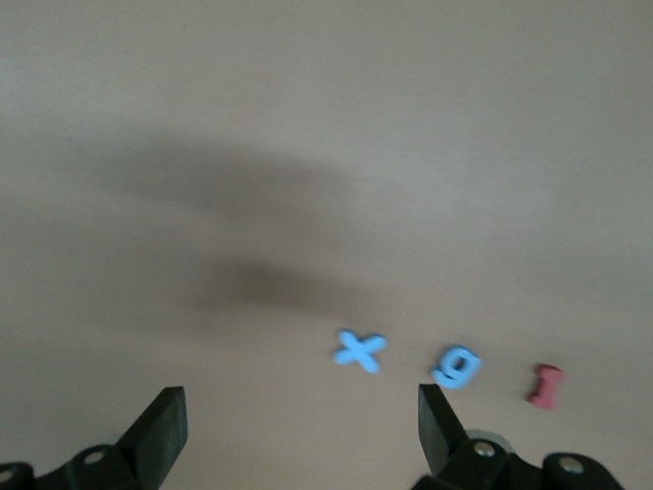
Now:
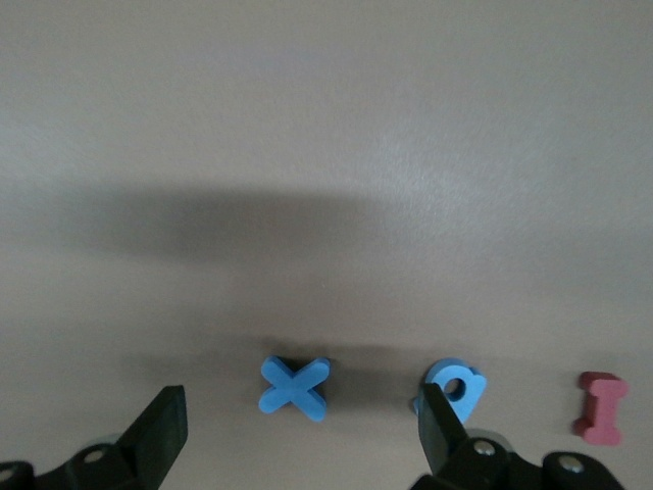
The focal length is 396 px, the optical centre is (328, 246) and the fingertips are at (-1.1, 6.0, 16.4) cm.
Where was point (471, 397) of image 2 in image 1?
[470, 371]
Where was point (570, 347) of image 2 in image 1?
[533, 346]
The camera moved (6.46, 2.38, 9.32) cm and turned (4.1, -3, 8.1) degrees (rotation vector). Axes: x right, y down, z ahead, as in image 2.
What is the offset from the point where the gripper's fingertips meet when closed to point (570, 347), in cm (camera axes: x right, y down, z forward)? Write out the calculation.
Match in image 1: (533, 346)
Lens distortion: small, but there's too little parallax to triangulate reliably
Depth ≈ 19.1 cm
Right of the camera = (x − centre x) × depth ÷ focal length = (570 − 328) × 19.1 ÷ 396 = 11.7 cm
Down from the camera = (y − centre y) × depth ÷ focal length = (347 − 246) × 19.1 ÷ 396 = 4.9 cm
Offset = (right, down, depth) − fingertips = (11.7, 4.9, 19.1) − (-1.1, 6.0, 16.4) = (12.8, -1.1, 2.7) cm
Is that point where the fingertips would close? no
